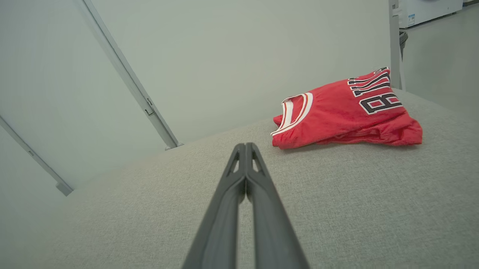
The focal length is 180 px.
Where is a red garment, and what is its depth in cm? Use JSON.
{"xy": [350, 112], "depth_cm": 26.8}
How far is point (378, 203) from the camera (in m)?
0.19
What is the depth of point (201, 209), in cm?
28.3
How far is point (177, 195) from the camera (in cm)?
34.1
